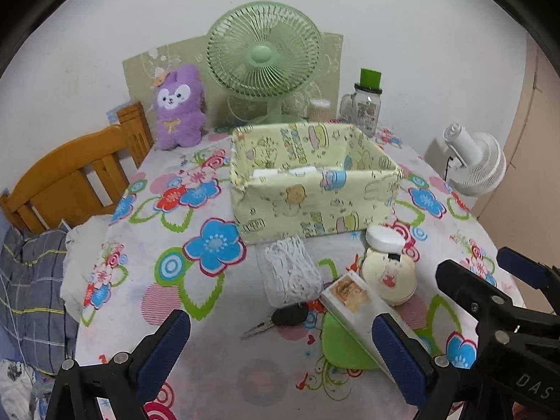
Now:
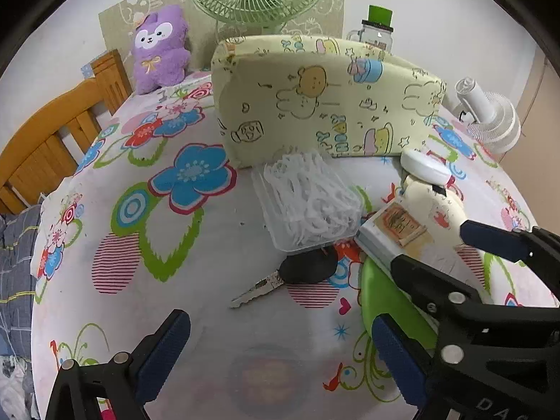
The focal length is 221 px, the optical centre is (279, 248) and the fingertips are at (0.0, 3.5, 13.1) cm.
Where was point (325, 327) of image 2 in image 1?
[298, 352]
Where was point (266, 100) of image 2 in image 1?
[266, 207]
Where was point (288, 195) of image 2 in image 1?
[279, 270]
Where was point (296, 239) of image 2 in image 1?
[282, 299]
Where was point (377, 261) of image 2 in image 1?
[332, 313]
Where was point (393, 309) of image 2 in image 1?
[342, 343]
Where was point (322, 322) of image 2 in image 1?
[296, 349]
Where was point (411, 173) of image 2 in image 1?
[371, 246]
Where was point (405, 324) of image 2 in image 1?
[348, 353]
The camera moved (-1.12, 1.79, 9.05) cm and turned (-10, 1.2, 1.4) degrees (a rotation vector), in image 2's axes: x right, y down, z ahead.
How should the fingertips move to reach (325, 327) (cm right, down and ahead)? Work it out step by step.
Match in image 1: (298, 352)
Lens distortion: small
With the camera's turn undone = (298, 352) rotated by (10, -1.2, -1.4) degrees = (294, 308)
Parallax in x = 294 − 325 = -31 px
Pixels from centre = 294 − 279 = 15 px
Depth = (focal length × move right − pixels from centre × move ahead) / parallax = (221 × (-1.12) − 15 × 9.05) / (-31) = (-247.52 − 135.75) / (-31) = -383.27 / (-31) = 12.4 cm
Right of the camera ≈ 2.7 cm
Down from the camera ≈ 4.7 cm
Offset = (right, down, depth) − fingertips = (2.7, 4.7, 12.4) − (0.0, 3.5, 13.1) = (2.7, 1.2, -0.7) cm
Would closing now pinch that exact spot? maybe
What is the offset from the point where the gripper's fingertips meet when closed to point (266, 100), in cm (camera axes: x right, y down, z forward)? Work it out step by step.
Match in image 1: (266, 207)
Lens distortion: too large to triangulate
Estimated depth ≈ 12.1 cm
Right of the camera ≈ -0.8 cm
Down from the camera ≈ -9.7 cm
Offset = (right, down, depth) − fingertips = (-0.8, -9.7, 12.1) − (0.0, 3.5, 13.1) = (-0.8, -13.2, -1.0) cm
Would closing now pinch that exact spot? no
